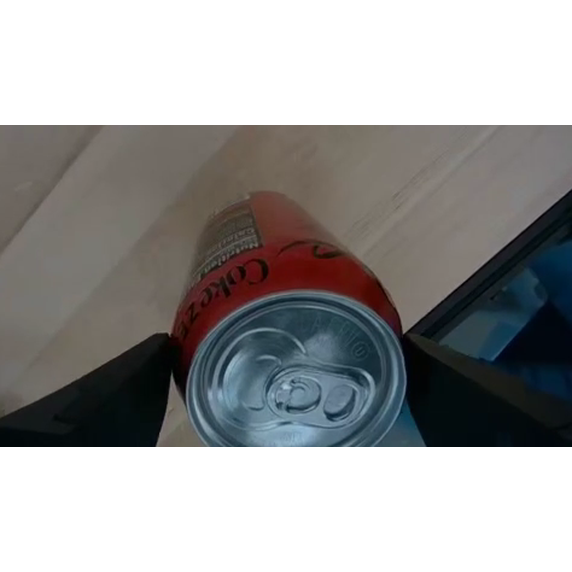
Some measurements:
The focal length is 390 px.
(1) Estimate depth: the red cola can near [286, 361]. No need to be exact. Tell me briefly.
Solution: Somewhere near 9 cm.
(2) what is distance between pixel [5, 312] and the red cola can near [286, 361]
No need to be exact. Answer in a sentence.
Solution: I get 19 cm.
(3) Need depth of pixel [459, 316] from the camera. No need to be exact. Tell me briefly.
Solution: Looks like 24 cm.
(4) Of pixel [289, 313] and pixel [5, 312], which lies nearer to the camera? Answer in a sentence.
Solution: It's pixel [289, 313].
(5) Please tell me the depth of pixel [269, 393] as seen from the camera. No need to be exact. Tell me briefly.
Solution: About 10 cm from the camera.
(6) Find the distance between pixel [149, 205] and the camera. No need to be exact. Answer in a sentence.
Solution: It's roughly 19 cm from the lens.
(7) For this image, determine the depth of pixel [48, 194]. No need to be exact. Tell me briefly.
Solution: Maybe 18 cm.
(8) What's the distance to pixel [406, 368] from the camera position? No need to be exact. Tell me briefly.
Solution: 10 cm or so.
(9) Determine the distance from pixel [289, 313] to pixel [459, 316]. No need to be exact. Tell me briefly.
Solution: ~18 cm
